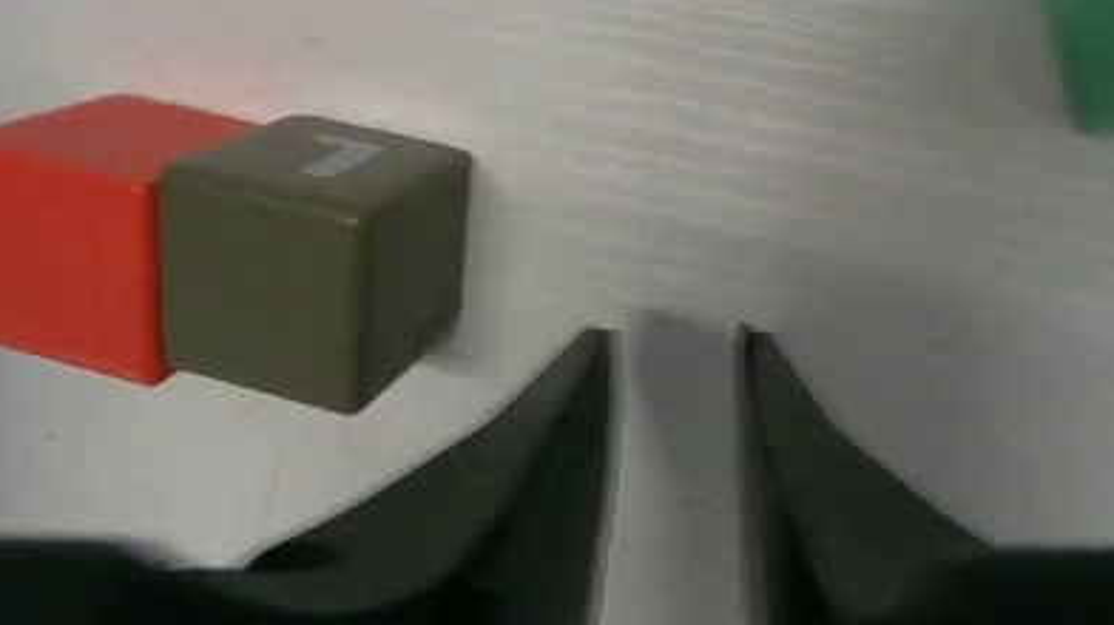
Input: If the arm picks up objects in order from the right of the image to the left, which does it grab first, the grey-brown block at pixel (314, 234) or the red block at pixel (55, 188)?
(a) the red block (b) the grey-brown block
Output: b
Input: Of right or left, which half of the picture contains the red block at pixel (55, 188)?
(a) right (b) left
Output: b
